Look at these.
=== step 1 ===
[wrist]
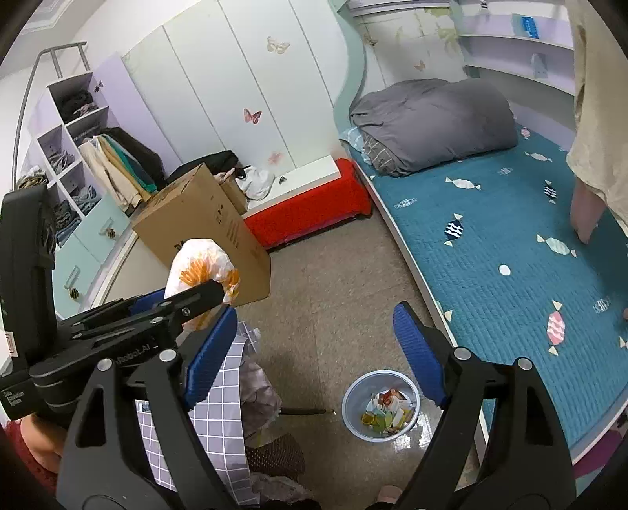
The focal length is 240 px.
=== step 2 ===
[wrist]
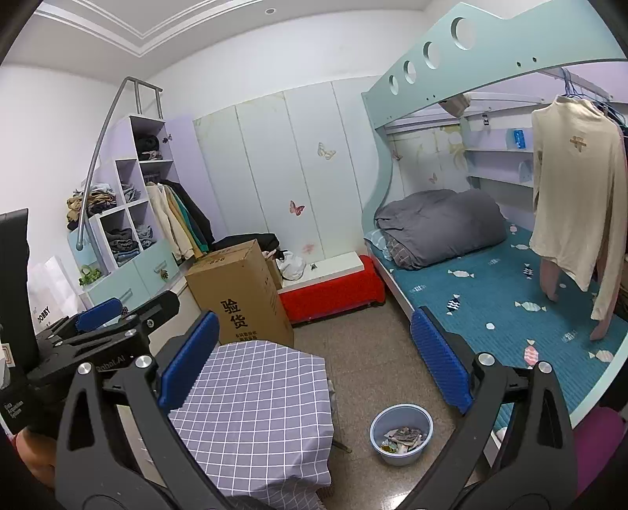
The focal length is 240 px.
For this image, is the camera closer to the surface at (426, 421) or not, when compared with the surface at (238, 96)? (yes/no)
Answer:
Yes
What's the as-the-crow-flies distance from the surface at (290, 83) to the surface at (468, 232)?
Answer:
Best guess: 68.2 inches.
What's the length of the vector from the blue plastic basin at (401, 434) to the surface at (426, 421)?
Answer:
Around 5.9 inches.
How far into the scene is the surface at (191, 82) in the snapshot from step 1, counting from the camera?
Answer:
46.6 inches from the camera.
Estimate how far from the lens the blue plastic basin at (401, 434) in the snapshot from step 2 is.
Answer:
I'd estimate 29.8 inches.
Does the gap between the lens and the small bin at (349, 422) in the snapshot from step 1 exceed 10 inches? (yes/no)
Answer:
Yes
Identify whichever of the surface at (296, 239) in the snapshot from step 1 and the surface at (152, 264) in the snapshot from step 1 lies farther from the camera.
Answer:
The surface at (296, 239) in the snapshot from step 1, by depth.
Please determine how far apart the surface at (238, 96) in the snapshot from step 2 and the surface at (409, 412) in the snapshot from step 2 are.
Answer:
They're about 91.9 inches apart.
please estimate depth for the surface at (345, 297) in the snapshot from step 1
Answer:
The depth is 49.8 inches.
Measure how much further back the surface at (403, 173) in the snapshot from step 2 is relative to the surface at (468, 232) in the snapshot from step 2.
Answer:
by 22.8 inches
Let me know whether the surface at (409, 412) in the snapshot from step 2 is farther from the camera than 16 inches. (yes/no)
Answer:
Yes
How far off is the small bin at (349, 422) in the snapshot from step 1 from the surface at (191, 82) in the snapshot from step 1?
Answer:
approx 77.0 inches
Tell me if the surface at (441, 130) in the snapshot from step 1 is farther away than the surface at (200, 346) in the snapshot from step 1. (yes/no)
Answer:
Yes
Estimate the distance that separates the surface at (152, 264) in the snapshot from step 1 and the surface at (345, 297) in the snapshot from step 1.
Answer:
About 43.3 inches apart.
